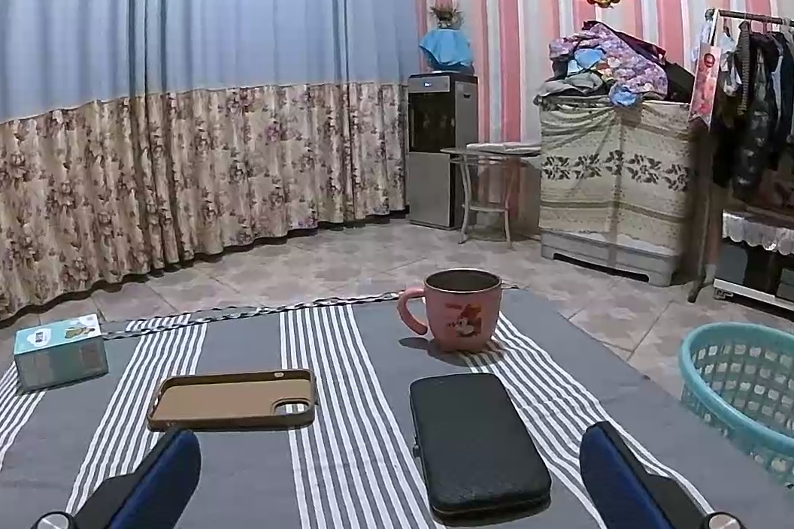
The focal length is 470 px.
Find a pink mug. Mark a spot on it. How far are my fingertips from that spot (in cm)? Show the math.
Where the fingertips would meet: at (386, 421), depth: about 13.1 cm
Pink mug: at (459, 311), depth: about 44.1 cm
Forward = object depth - fingertip depth = 44.1 - 13.1 = 31.0 cm
Right of the fingertips: about 6.8 cm
Down from the fingertips: about -2.4 cm
Distance = sqrt(forward^2 + right^2 + down^2) = sqrt(31.0^2 + 6.8^2 + (-2.4)^2) = 31.8 cm
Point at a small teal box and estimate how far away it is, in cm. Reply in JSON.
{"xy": [60, 352], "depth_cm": 39.4}
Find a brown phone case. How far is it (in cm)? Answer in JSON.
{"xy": [235, 398], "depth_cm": 38.9}
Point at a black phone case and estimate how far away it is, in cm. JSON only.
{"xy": [478, 443], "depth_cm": 30.9}
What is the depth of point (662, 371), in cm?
126.2
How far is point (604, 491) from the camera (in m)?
0.089
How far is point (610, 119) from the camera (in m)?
1.850
